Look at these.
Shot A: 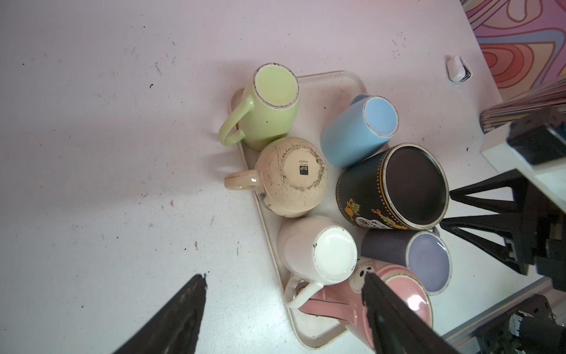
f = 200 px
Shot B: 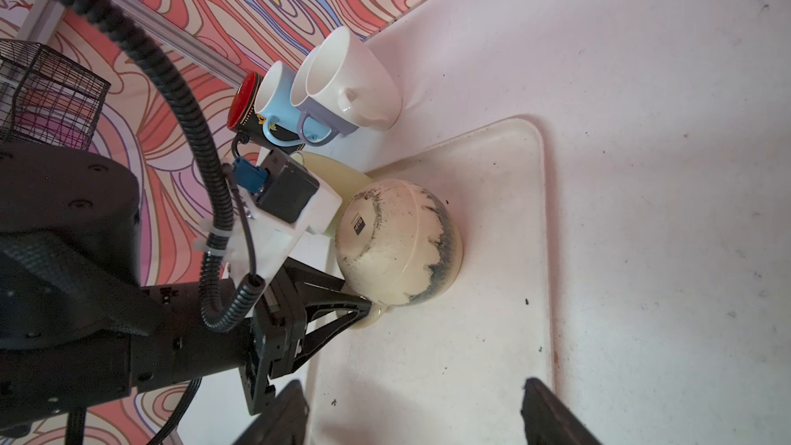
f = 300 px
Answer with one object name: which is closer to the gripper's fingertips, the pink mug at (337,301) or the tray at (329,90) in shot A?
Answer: pink mug
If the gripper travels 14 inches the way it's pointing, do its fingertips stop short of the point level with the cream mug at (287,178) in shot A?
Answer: no
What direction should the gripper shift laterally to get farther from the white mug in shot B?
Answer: right
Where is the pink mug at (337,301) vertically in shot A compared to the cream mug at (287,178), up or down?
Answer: down
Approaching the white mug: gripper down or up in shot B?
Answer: up
